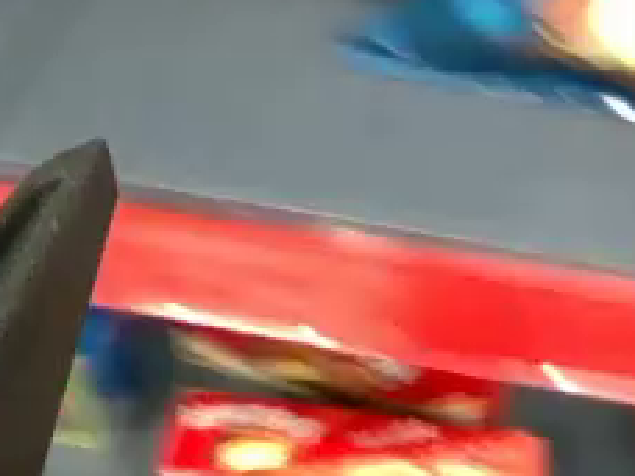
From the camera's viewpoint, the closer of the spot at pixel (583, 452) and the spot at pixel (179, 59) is the spot at pixel (179, 59).
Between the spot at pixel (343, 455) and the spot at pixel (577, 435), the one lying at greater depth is the spot at pixel (577, 435).
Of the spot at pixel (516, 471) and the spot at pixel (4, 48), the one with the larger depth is the spot at pixel (516, 471).
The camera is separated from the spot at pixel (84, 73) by 35 cm.
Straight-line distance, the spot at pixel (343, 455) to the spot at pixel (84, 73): 31 cm.
